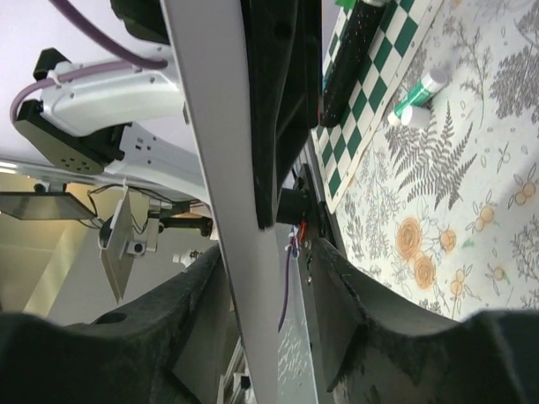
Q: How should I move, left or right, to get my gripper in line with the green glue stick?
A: right
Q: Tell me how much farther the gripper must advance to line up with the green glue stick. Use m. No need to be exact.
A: 0.21
